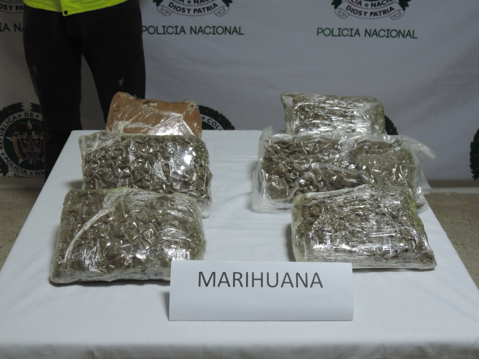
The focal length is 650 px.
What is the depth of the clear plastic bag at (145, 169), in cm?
132.5
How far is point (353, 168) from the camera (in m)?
1.313
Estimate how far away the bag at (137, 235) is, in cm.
116.6
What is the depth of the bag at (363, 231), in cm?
119.9
